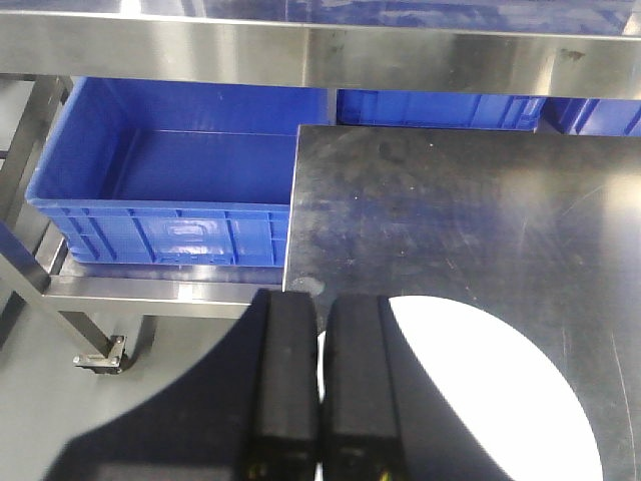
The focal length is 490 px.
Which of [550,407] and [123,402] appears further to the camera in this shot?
[123,402]

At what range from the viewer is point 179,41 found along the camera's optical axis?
0.400 metres

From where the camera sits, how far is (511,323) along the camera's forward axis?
35.4 cm

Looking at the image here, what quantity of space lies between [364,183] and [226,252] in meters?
0.438

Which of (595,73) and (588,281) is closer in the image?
(588,281)

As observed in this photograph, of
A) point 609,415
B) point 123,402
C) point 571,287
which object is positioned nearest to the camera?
point 609,415

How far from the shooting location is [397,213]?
0.410 meters

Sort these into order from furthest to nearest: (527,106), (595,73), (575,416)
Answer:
(527,106) > (595,73) > (575,416)

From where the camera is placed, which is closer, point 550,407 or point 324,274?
point 550,407

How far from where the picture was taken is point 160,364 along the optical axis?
3.860 feet

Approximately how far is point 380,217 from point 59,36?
0.296 meters

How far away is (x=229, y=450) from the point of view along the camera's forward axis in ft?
0.200

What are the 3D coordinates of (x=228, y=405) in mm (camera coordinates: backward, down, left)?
(-72, 27, 12)

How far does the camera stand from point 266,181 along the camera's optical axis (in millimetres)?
964

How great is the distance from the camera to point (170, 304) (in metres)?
0.802

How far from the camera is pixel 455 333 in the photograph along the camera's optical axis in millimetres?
311

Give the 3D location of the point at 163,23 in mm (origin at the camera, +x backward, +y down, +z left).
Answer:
(-389, -150, 114)

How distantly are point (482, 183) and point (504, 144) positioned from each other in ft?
0.178

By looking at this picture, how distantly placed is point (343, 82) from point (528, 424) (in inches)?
11.35

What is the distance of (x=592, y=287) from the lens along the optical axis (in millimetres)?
372

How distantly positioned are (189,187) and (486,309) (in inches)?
27.66

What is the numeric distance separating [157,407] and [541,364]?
28.5 centimetres

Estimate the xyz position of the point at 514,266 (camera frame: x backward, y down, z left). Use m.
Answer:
(-0.381, 0.037, -0.156)
